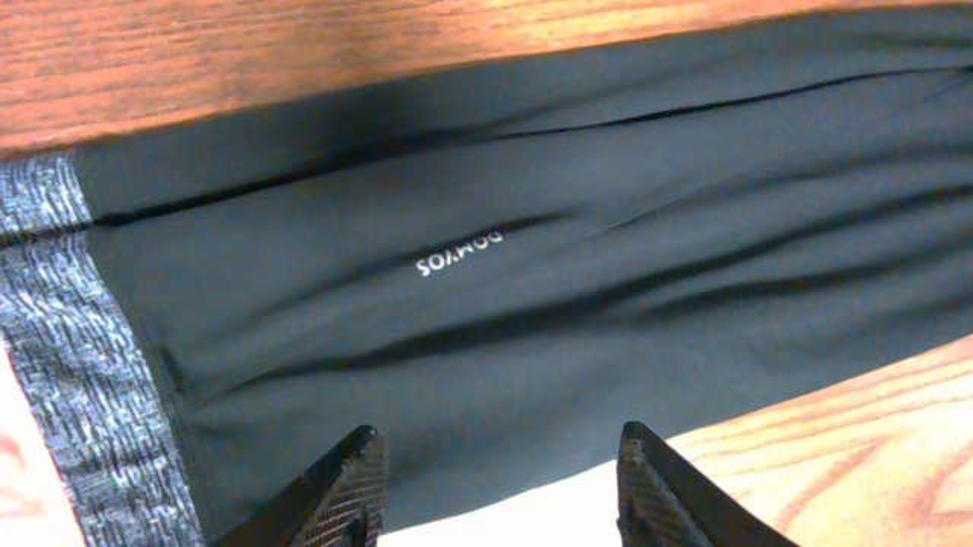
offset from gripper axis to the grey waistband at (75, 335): 16 centimeters to the left, 3 centimeters down
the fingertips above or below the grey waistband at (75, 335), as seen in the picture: below
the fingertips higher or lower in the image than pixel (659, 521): higher
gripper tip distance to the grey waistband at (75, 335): 18 centimeters
